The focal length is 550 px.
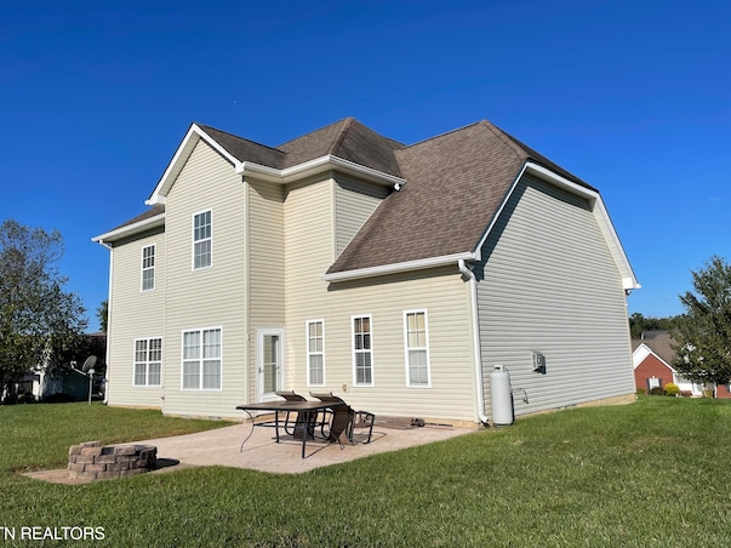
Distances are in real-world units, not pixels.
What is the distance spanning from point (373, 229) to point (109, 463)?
8.62m

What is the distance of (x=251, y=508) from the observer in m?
5.51

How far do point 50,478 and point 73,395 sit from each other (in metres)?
32.2

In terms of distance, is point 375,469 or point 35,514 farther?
point 375,469

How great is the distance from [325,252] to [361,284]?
1534mm

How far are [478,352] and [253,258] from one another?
21.1 feet

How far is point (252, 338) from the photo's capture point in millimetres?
13960

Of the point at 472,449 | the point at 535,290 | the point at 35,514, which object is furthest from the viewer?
the point at 535,290

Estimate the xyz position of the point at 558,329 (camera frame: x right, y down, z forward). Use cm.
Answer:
(493, 141, 1393)

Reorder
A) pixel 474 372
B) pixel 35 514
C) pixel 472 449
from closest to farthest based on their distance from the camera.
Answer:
pixel 35 514 < pixel 472 449 < pixel 474 372

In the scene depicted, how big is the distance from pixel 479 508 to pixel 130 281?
1806 cm

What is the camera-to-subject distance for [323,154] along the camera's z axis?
1428 cm

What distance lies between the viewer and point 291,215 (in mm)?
15166

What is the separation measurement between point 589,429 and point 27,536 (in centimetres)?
850

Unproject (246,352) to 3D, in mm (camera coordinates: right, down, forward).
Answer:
(-3011, 1977, 13870)

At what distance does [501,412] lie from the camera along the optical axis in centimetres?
1104

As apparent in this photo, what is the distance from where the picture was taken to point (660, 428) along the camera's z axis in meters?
9.61

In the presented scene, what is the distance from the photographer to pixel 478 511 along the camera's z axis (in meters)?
5.15

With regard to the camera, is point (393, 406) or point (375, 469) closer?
point (375, 469)

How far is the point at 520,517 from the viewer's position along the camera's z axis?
4.91 meters

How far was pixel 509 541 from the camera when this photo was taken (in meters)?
4.30

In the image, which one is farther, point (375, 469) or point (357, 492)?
point (375, 469)

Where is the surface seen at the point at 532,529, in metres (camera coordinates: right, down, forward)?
(1.40, 2.13, 4.57)
